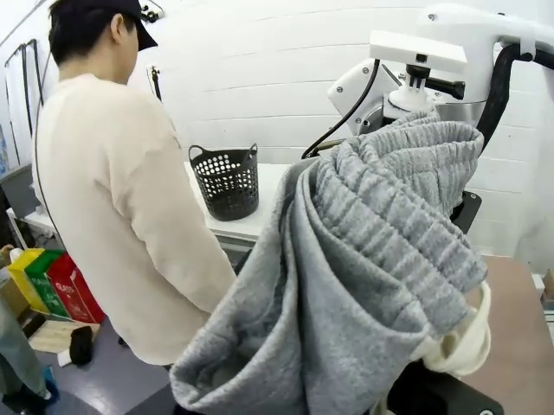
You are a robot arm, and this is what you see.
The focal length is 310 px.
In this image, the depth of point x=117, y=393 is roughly 52.5 in.
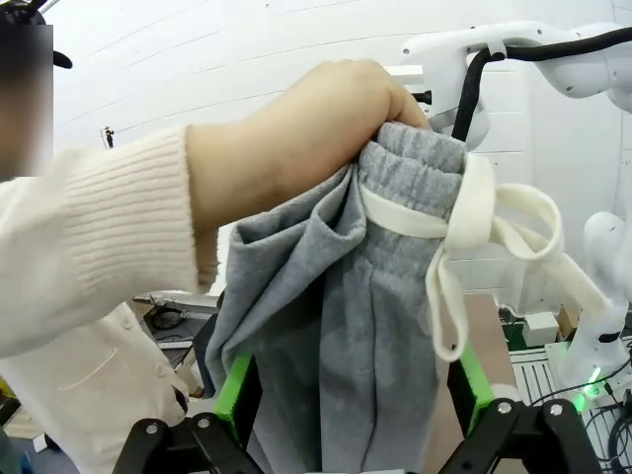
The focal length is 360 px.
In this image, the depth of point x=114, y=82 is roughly 69.3 in.
